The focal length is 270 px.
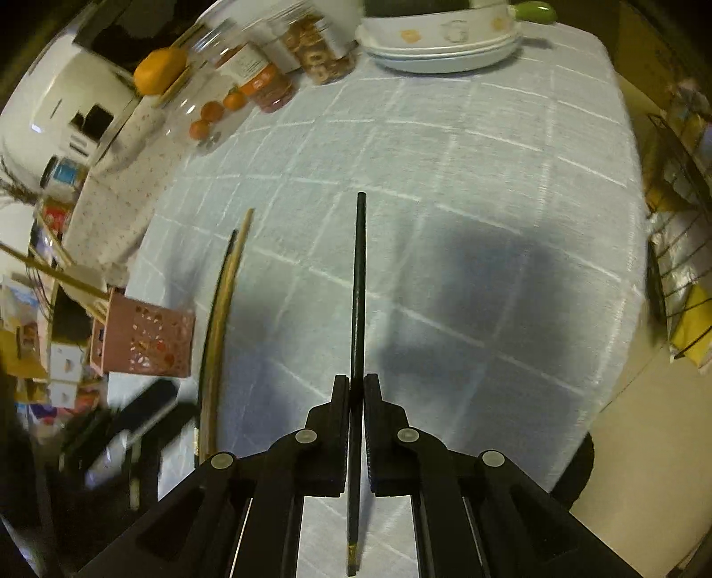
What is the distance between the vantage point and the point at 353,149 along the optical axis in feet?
0.652

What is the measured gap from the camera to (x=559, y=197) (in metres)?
0.128

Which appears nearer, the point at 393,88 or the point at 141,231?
the point at 393,88

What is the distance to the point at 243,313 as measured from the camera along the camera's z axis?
0.216 m

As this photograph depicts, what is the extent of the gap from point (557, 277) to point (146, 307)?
31.5 centimetres

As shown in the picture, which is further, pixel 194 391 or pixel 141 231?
pixel 141 231

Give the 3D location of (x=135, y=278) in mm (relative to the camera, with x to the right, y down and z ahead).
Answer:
(-378, -57, 350)

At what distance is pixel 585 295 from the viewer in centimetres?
11.6

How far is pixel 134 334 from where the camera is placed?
182 millimetres

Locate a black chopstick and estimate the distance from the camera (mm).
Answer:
[358,284], 129 mm

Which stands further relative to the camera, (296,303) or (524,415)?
(296,303)

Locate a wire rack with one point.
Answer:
[676, 248]

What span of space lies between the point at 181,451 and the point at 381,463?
0.943 feet

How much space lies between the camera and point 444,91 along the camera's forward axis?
0.566ft

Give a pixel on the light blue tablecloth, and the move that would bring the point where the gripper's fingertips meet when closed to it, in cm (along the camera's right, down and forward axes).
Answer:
(467, 187), offset (7.0, -11.8, 2.6)

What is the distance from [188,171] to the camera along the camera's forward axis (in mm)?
334

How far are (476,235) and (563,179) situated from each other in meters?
0.079

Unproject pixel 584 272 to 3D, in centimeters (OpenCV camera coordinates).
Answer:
(13.1, -2.3, 11.8)

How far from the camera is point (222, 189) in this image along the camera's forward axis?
26.8cm
